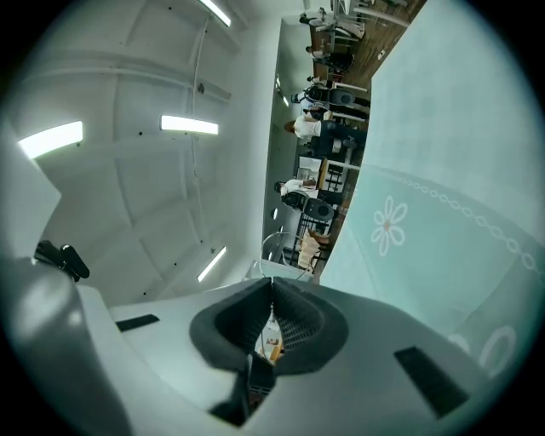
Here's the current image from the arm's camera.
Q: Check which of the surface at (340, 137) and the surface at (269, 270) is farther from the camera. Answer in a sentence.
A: As for the surface at (340, 137) and the surface at (269, 270), the farther away is the surface at (269, 270).
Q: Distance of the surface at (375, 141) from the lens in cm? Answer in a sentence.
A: The distance between the lens and the surface at (375, 141) is 36 centimetres.
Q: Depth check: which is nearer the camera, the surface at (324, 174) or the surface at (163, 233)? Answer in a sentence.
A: Between the surface at (324, 174) and the surface at (163, 233), the one more in the foreground is the surface at (324, 174).
